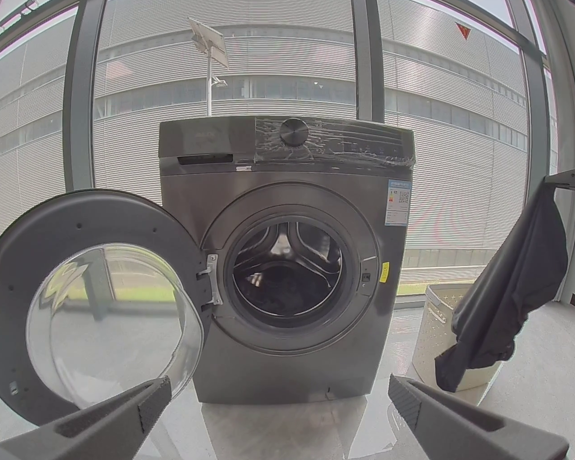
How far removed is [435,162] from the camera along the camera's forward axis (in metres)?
1.19

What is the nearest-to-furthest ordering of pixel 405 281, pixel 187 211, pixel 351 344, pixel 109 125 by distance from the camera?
pixel 187 211
pixel 351 344
pixel 109 125
pixel 405 281

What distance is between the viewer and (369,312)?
60.3 centimetres

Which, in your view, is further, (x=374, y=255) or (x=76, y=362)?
(x=374, y=255)

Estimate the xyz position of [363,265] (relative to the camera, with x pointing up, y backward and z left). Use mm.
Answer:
(-88, -579, -194)

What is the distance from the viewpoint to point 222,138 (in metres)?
0.48

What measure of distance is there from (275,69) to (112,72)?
0.89 metres

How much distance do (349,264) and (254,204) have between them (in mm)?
274

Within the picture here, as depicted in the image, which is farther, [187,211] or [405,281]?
[405,281]

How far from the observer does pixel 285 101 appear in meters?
1.09

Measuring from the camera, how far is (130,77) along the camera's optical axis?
1.00 metres

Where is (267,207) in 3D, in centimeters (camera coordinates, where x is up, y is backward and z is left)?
(5.1, -52.4, 4.4)

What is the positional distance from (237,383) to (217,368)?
86 millimetres

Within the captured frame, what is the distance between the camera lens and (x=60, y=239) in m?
0.24

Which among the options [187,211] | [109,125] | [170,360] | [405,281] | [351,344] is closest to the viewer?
[170,360]

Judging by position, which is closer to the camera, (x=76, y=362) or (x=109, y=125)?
(x=76, y=362)

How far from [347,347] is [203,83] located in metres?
1.31

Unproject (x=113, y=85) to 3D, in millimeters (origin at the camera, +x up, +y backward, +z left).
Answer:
(827, -988, 925)

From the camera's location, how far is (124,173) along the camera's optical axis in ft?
3.52

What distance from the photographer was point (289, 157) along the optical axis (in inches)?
19.60

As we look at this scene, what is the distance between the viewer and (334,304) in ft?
1.96

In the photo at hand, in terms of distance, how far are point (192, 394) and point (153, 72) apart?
1.51 m

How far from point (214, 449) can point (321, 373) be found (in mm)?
394
